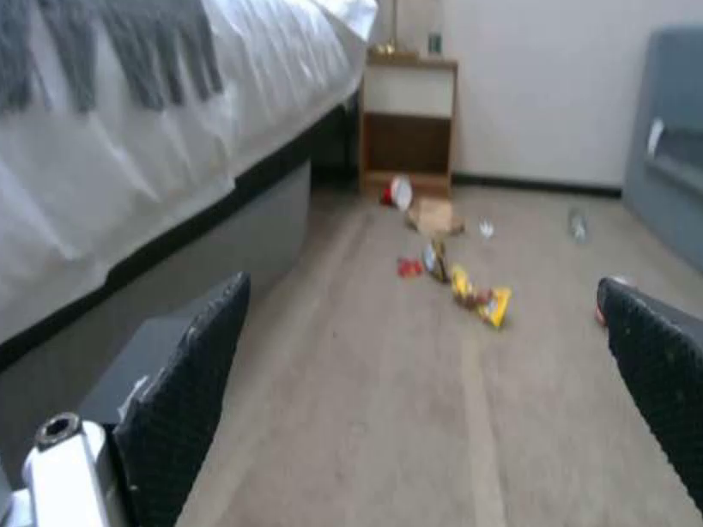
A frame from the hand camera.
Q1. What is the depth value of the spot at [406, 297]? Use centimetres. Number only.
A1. 102.6

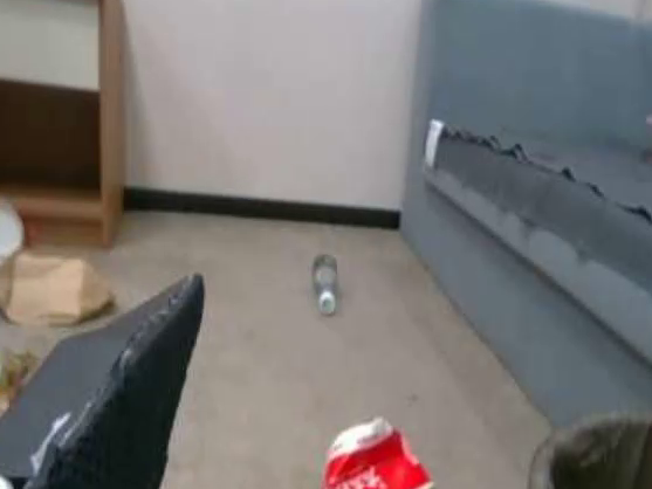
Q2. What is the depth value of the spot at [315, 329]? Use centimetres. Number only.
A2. 109.3

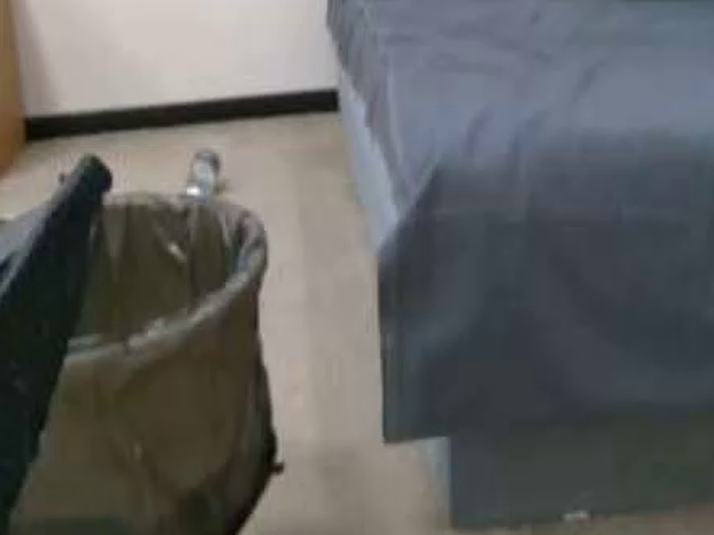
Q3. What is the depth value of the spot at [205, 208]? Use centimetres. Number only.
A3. 62.2

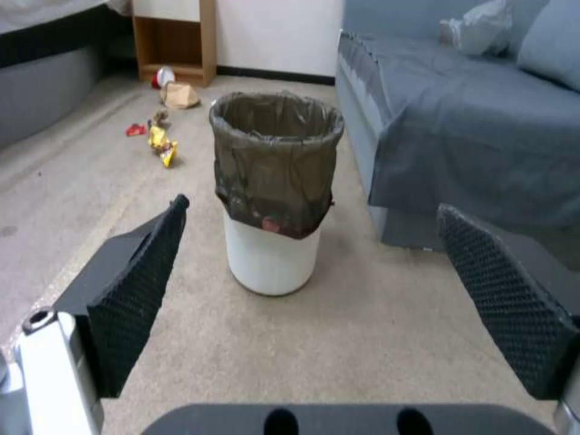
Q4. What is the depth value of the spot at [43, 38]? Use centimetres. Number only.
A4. 107.8

